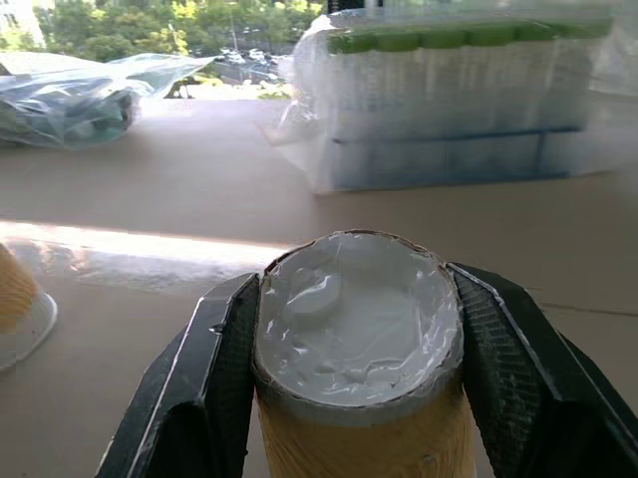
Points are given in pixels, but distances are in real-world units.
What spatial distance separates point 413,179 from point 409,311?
0.245 m

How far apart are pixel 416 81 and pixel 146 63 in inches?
12.93

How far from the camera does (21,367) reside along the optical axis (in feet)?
0.647

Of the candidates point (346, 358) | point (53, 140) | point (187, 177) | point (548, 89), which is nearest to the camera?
point (346, 358)

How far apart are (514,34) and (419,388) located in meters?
0.276

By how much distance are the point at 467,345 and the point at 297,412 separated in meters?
0.038

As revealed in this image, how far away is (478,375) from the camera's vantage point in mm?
78

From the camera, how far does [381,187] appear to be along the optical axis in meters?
0.320

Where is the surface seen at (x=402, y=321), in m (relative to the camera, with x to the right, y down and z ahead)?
(0.019, 0.018, 0.087)

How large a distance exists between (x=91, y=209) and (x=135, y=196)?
0.036 m

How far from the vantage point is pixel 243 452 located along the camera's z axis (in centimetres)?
7.5

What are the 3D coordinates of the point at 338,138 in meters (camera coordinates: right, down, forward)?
(0.019, -0.079, 0.309)

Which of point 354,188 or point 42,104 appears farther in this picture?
point 42,104

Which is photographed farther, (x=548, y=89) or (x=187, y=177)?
(x=187, y=177)

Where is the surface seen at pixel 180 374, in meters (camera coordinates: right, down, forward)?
(-0.021, 0.021, 0.063)

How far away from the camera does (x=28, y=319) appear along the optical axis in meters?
0.211

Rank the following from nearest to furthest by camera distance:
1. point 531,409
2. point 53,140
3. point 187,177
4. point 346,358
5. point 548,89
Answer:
point 531,409 < point 346,358 < point 548,89 < point 187,177 < point 53,140

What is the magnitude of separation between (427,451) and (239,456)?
3.7 cm

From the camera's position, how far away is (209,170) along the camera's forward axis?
37.9 cm

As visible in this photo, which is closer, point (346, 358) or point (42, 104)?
point (346, 358)

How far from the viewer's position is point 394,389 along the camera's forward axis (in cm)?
7.3

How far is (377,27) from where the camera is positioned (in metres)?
0.276

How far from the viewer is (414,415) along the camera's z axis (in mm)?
73
